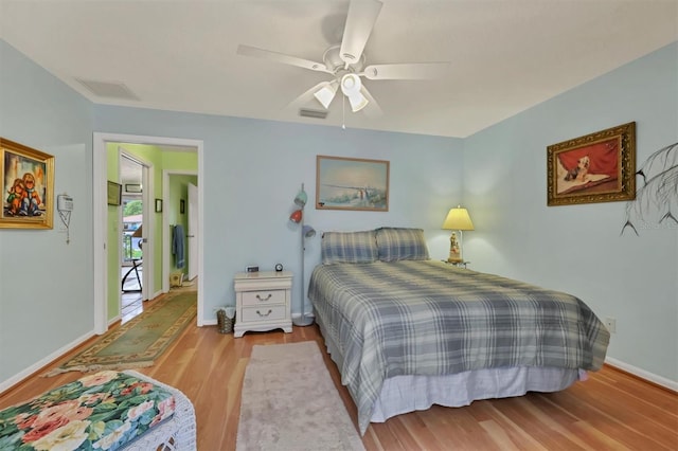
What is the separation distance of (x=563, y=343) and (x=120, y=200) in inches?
176

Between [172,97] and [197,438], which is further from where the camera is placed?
[172,97]

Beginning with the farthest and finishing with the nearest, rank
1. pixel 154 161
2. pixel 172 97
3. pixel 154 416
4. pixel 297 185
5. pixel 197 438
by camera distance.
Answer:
1. pixel 154 161
2. pixel 297 185
3. pixel 172 97
4. pixel 197 438
5. pixel 154 416

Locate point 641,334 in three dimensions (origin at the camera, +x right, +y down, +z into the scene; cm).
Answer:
(226, 81, 210)

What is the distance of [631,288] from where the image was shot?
7.09 ft

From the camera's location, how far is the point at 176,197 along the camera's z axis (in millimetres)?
5352

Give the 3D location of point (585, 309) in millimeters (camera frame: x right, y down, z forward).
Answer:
(1558, 533, 1780)

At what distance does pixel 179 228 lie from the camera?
5137 millimetres

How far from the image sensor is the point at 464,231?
3.96 metres

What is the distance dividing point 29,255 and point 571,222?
4452 mm

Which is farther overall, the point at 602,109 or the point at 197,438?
the point at 602,109

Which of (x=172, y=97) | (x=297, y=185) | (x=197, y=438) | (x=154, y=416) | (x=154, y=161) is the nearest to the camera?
(x=154, y=416)

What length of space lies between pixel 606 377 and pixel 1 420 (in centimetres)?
345

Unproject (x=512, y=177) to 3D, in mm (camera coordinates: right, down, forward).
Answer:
(1982, -552, 3221)

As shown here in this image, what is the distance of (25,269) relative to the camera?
204cm

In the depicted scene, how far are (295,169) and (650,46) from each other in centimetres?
312

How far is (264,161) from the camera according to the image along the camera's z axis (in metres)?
3.30

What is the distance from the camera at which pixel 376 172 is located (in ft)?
12.0

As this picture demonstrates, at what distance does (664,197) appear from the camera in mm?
1988

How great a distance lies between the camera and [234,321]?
2982 millimetres

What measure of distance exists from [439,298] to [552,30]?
185 centimetres

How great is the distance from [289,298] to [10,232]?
214cm

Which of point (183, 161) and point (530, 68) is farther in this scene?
point (183, 161)
